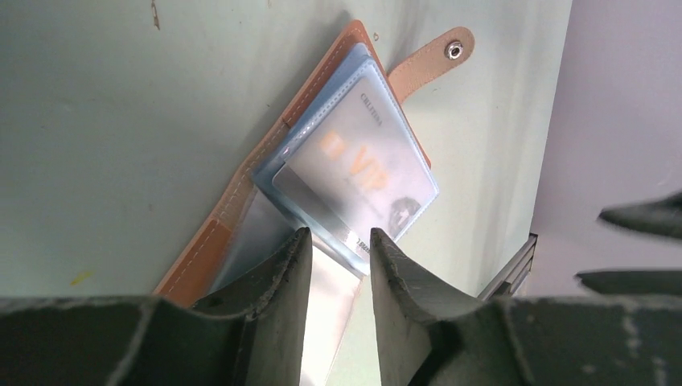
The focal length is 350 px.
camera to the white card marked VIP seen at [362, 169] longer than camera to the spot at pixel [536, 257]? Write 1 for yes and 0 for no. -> 0
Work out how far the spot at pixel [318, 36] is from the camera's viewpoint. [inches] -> Approximately 5.5 inches.
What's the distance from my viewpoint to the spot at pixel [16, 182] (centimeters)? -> 7.8 centimeters from the camera.
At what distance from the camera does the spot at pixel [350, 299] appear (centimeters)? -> The depth is 19.3 centimeters.
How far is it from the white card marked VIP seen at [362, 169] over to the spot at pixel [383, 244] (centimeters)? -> Approximately 4.0 centimeters.
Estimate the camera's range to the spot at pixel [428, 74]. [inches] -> It's about 7.4 inches away.
